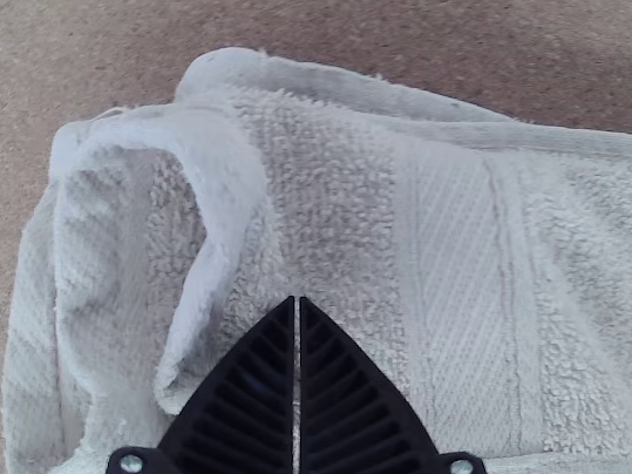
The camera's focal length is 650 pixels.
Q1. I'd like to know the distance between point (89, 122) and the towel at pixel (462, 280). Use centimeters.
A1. Around 10.7 centimeters.

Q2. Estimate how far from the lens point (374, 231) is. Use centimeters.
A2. Around 16.1 centimeters.

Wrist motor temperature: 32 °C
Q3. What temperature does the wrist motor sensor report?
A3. The wrist motor sensor reports 32 °C.

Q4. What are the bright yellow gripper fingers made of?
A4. The gripper fingers are black, not bright yellow.

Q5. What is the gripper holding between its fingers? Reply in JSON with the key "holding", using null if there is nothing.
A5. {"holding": null}

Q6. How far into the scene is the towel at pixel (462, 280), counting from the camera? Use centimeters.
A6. Around 16.3 centimeters.

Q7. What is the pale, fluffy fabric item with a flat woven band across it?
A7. A towel

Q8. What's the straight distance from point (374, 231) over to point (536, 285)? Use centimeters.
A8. Around 4.6 centimeters.

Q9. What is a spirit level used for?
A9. A spirit level is used to check whether a surface is level or upright.

